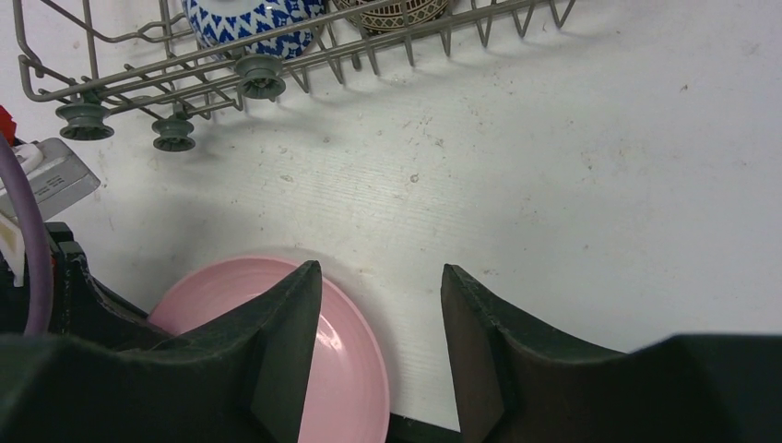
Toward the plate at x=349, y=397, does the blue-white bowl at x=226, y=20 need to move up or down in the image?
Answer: down
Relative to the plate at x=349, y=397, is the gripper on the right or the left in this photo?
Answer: right
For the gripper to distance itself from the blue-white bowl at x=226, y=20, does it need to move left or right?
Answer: right
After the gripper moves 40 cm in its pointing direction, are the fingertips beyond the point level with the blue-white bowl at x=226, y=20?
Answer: Yes.
